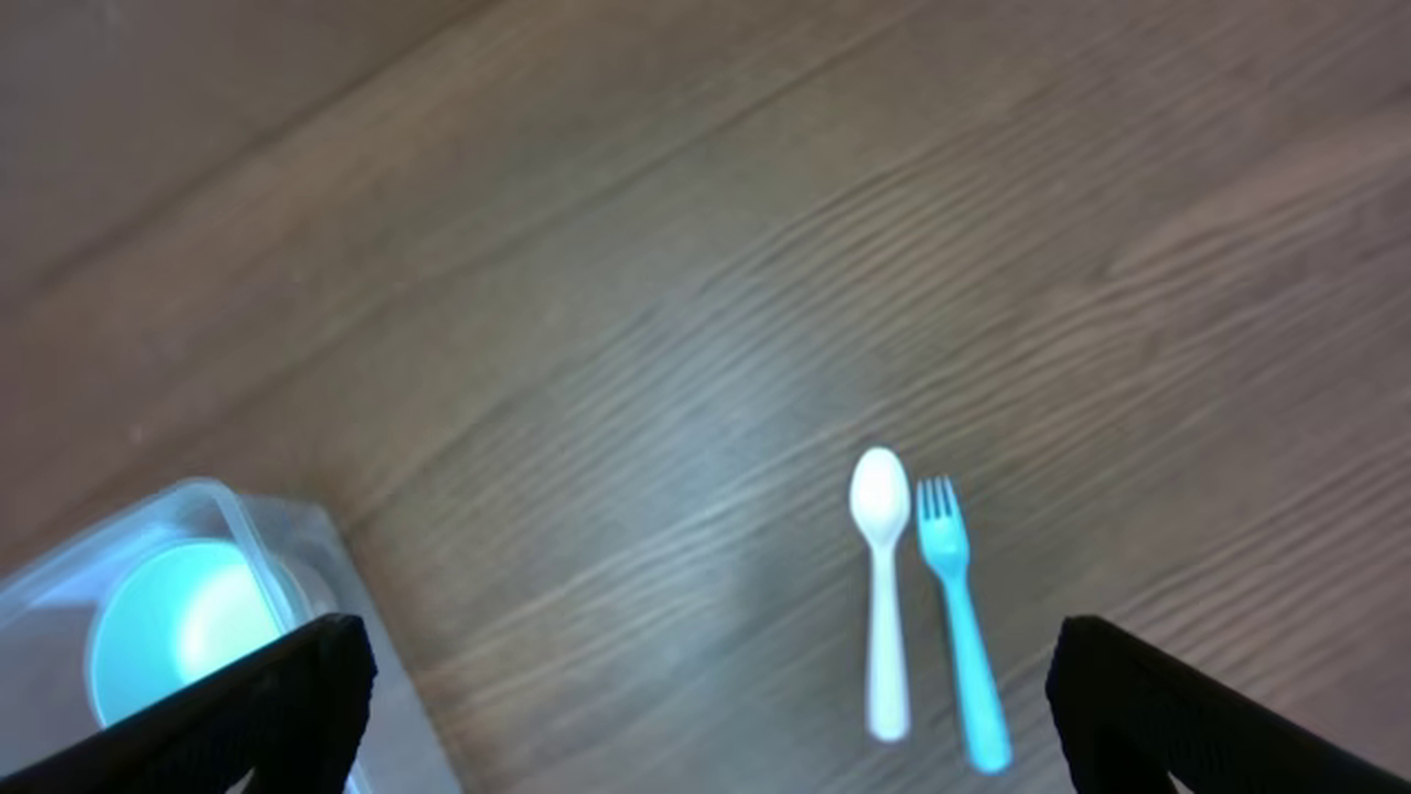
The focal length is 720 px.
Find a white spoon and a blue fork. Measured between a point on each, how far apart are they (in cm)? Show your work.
White spoon: pixel (878, 497), depth ≈ 40.5 cm
Blue fork: pixel (938, 508), depth ≈ 40.6 cm
Difference across the image ≈ 3.5 cm
Depth difference = 40.6 - 40.5 = 0.1 cm
Straight-line distance = √(difference across the image² + depth difference²) = √(3.5² + 0.1²) = 3.5 cm
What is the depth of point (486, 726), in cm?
42.4
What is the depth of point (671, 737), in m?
0.410
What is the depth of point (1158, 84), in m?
0.433
